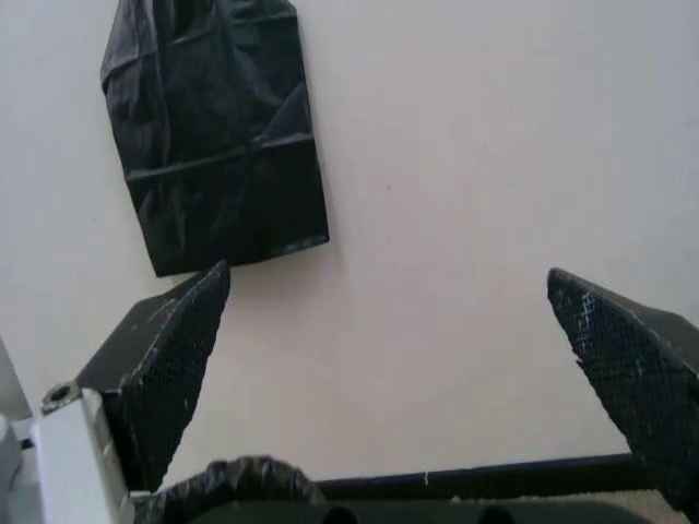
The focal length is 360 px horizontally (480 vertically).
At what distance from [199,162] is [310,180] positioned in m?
0.161

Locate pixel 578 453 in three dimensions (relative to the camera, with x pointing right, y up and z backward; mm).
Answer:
(399, -241, -596)

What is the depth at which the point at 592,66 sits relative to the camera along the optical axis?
44.9 cm

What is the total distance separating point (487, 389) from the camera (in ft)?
1.921

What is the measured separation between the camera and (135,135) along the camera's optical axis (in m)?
0.516

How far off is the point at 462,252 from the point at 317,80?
285mm

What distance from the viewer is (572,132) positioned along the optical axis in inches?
18.58

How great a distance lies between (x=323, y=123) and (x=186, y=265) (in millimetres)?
269

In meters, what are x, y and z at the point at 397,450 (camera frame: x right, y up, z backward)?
(0.094, -0.253, -0.642)

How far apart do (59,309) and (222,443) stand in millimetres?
358

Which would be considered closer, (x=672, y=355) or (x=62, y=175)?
(x=672, y=355)

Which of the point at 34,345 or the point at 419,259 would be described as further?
the point at 34,345

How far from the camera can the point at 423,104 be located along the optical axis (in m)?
0.488

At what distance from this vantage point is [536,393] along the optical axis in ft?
1.891

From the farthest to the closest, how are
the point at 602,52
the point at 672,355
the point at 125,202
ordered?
the point at 125,202 → the point at 602,52 → the point at 672,355

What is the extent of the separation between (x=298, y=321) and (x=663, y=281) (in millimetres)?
553

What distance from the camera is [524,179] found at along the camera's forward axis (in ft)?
1.625

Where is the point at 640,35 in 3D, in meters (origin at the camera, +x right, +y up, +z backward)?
(0.369, 0.215, -0.434)

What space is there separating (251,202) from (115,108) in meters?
0.231

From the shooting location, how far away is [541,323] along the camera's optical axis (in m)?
0.545

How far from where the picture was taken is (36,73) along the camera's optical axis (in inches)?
21.49

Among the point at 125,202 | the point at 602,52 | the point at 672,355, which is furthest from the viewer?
the point at 125,202

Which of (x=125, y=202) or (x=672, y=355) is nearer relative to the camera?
(x=672, y=355)
